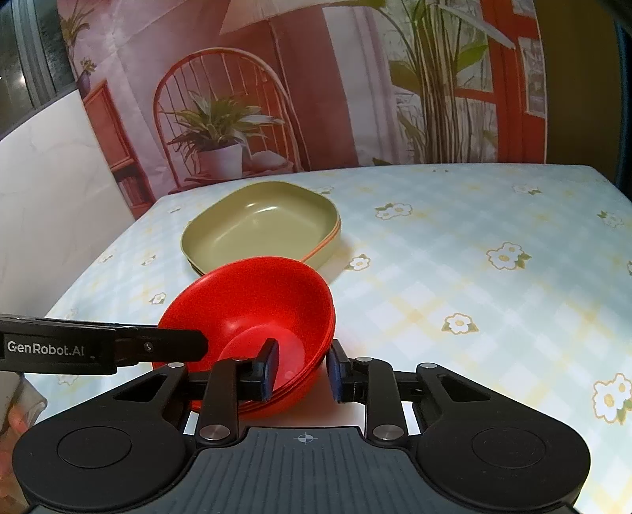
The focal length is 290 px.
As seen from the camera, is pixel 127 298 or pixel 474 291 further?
pixel 127 298

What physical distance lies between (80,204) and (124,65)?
59.9cm

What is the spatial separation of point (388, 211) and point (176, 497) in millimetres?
343

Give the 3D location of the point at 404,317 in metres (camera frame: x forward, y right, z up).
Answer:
(0.213, 0.077, -0.031)

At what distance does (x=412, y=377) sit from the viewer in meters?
0.09

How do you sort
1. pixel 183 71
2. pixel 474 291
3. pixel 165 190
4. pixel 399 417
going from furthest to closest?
1. pixel 165 190
2. pixel 183 71
3. pixel 474 291
4. pixel 399 417

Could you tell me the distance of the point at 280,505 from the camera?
38 millimetres

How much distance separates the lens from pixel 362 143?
535 millimetres

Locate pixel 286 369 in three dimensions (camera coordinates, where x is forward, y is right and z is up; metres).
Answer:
(0.165, -0.009, -0.054)

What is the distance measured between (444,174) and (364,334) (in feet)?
1.02

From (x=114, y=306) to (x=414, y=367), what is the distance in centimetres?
35.7

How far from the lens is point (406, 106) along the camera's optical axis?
1.469ft

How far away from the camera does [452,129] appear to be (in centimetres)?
44.0

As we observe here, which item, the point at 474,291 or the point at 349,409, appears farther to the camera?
the point at 474,291

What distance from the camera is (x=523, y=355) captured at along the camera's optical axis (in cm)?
15.4

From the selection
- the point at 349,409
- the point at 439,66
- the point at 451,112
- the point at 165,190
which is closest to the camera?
the point at 349,409

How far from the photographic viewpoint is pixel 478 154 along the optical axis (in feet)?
1.44

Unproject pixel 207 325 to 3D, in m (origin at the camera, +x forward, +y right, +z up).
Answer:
(0.189, -0.063, -0.033)

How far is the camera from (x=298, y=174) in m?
0.52

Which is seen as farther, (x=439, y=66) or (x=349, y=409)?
(x=439, y=66)

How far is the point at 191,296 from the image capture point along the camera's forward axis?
184mm

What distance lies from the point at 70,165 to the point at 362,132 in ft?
3.46

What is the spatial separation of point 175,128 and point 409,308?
2.375 feet
